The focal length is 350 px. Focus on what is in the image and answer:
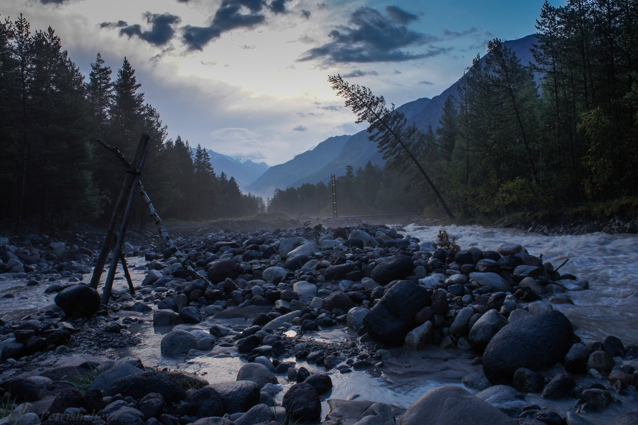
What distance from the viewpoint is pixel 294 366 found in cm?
451

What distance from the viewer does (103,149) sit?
36.8 m

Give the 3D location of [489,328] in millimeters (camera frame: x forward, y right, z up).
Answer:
(4688, 2284, -1557)

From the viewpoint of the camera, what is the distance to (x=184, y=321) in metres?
6.90

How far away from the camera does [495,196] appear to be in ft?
106

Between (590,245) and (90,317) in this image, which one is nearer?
(90,317)

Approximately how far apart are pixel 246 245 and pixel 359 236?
4.96 meters

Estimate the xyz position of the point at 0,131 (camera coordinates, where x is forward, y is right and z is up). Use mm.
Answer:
(21156, -19251, 4873)

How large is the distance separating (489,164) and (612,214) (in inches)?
587

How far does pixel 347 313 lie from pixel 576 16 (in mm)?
27673

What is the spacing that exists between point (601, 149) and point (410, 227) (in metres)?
16.9

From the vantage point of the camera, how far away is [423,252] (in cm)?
1121

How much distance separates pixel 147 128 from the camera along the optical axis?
3850cm

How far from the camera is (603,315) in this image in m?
5.97

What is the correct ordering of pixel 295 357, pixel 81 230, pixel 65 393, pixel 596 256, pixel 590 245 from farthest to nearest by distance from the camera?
pixel 81 230, pixel 590 245, pixel 596 256, pixel 295 357, pixel 65 393

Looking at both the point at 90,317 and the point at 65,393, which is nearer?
the point at 65,393

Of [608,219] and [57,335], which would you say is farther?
[608,219]

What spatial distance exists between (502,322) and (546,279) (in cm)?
337

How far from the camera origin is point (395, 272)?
25.1ft

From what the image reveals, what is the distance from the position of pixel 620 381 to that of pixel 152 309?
804 cm

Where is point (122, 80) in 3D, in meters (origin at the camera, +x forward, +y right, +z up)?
(40.75, -22.95, 15.40)

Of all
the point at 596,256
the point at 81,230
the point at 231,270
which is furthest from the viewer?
the point at 81,230

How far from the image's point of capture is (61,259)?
16.8 metres
